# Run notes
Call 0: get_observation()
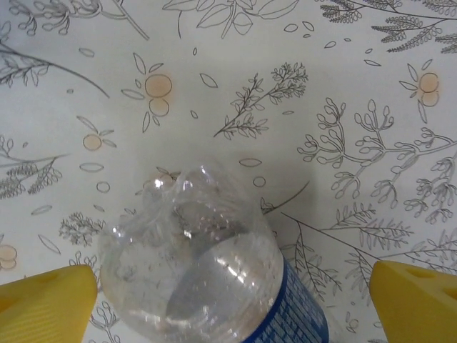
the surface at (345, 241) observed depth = 6.2 inches
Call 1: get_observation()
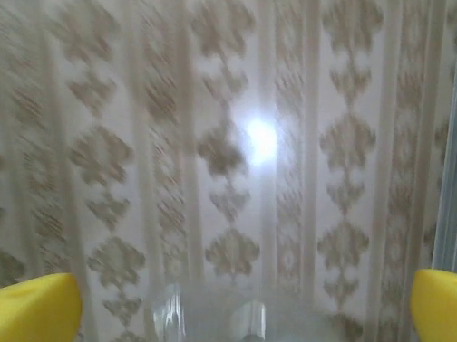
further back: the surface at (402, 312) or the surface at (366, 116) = the surface at (402, 312)
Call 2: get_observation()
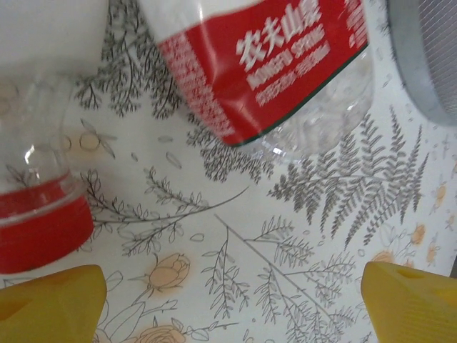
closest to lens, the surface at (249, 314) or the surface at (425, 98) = the surface at (249, 314)
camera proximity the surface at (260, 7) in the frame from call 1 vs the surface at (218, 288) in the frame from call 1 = the surface at (260, 7) in the frame from call 1
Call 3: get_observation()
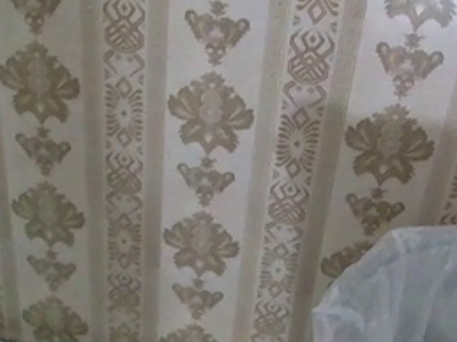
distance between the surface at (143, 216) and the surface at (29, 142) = 4.6 inches
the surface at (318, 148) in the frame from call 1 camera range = 16.3 inches
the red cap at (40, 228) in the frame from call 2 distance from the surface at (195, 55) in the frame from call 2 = 2.5 inches
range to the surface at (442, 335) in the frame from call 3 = 19.6 inches
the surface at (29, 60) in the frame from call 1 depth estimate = 14.5 inches
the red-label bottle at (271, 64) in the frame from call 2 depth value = 3.5 inches
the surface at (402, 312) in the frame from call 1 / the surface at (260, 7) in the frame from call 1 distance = 17.5 inches
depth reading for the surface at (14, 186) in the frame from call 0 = 5.4 inches
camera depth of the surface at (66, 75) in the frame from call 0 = 5.1 inches
